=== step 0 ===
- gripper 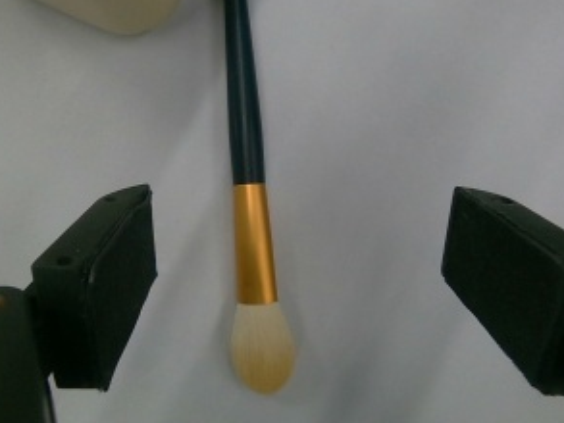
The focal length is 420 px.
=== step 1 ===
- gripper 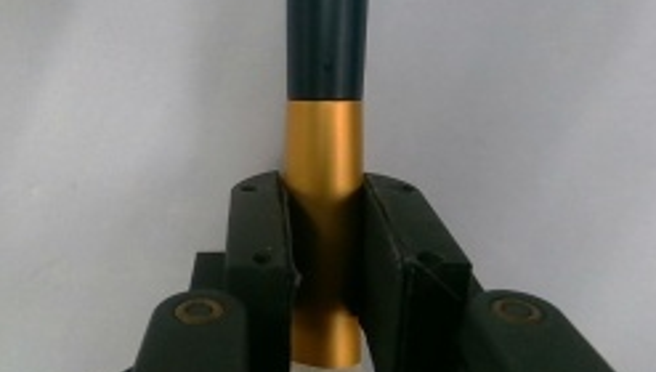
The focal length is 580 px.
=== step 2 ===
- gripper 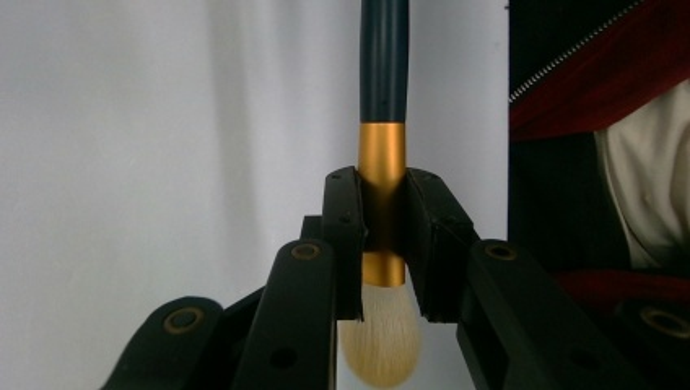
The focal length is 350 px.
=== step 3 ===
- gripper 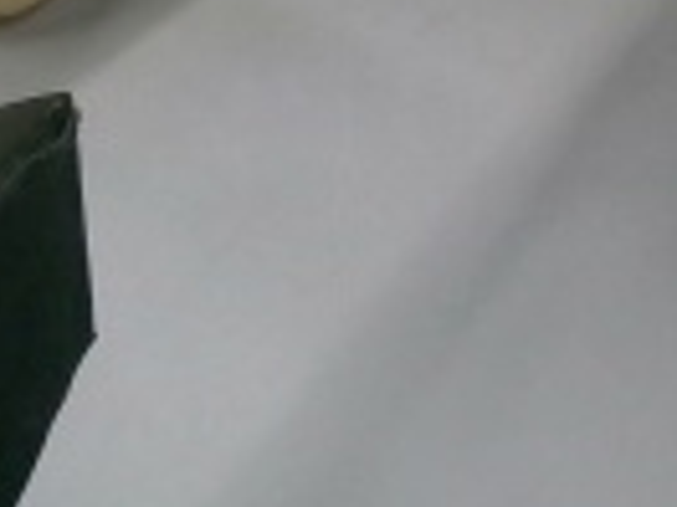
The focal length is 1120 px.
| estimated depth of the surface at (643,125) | 31 centimeters |
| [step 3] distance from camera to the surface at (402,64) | 32 centimeters |
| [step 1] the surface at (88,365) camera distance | 12 centimeters |
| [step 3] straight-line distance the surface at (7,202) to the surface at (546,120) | 24 centimeters |
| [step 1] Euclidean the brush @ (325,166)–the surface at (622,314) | 9 centimeters |
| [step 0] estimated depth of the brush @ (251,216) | 16 centimeters |
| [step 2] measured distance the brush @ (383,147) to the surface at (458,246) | 3 centimeters |
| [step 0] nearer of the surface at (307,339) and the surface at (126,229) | the surface at (126,229) |
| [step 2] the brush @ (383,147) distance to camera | 8 centimeters |
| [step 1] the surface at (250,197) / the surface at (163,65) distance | 4 centimeters |
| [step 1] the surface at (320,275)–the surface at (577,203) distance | 7 centimeters |
